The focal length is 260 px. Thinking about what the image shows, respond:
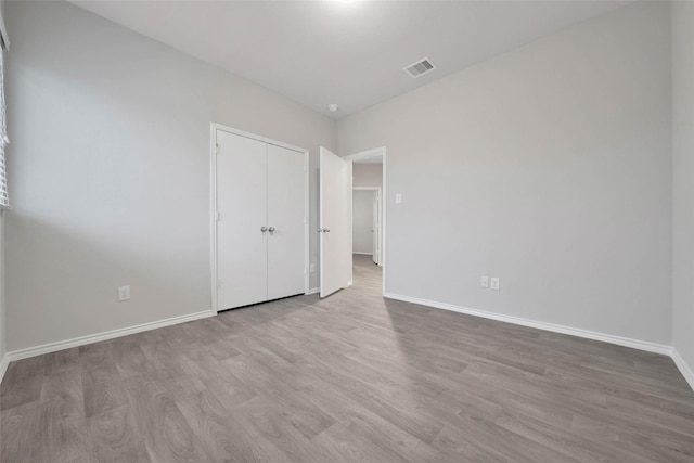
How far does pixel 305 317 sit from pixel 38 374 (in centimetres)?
186

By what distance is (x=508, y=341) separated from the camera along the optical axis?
84.7 inches

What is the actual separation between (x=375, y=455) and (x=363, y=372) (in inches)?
24.5

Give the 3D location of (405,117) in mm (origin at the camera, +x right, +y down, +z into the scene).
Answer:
(749, -1470, 3359)

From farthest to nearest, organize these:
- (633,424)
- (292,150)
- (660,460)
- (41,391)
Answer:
1. (292,150)
2. (41,391)
3. (633,424)
4. (660,460)

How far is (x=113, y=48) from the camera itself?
86.6 inches

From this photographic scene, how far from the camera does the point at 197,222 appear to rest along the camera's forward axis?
105 inches

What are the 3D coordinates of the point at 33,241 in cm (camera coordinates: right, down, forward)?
(-227, 7, 188)

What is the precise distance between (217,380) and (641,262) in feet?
10.3

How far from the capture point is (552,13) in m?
2.09

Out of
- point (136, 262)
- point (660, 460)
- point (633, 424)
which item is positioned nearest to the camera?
point (660, 460)

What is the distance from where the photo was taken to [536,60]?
2412mm

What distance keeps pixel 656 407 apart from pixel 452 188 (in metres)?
2.18

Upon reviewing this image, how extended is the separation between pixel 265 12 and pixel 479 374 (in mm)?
3086

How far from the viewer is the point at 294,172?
3.56 meters

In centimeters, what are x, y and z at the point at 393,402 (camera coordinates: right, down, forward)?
(24, 90, 137)

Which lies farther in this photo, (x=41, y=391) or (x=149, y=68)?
(x=149, y=68)

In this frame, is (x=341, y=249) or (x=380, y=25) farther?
(x=341, y=249)

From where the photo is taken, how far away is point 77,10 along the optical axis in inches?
80.5

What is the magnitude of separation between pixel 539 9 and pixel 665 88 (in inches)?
42.8

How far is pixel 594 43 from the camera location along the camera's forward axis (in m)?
2.14

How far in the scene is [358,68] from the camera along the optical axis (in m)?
2.84

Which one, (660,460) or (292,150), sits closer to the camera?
(660,460)
